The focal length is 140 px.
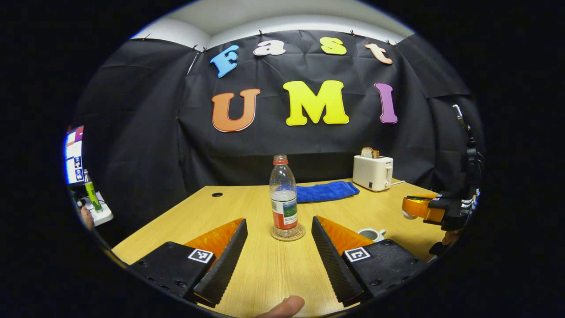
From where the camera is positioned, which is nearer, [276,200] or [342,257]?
[342,257]

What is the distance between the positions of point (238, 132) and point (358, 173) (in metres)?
0.648

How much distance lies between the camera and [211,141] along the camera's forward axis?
0.692 meters

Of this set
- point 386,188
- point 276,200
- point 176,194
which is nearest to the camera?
point 276,200

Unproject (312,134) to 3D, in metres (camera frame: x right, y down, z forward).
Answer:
(0.153, -0.150, 0.672)

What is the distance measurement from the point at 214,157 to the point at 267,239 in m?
0.592

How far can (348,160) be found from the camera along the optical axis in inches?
27.00

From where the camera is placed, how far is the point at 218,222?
34.2cm

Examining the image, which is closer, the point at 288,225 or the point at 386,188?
the point at 288,225

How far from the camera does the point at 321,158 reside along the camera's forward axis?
68.7 centimetres

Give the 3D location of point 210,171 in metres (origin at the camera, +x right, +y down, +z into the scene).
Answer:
(-0.414, 0.072, 0.737)

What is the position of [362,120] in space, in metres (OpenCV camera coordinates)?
(0.434, -0.245, 0.641)

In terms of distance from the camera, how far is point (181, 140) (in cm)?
68.0

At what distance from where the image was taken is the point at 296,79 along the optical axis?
650 millimetres

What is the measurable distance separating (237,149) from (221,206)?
0.352m

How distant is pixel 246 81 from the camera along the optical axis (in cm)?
68.1

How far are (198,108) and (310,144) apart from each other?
69.6 centimetres

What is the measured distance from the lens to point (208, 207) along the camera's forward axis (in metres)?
0.435

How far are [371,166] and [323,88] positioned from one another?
51.7 centimetres

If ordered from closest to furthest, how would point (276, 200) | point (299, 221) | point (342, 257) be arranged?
point (342, 257) < point (276, 200) < point (299, 221)

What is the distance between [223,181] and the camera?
0.742 m

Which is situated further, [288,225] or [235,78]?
[235,78]

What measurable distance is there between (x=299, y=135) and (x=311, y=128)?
77 millimetres
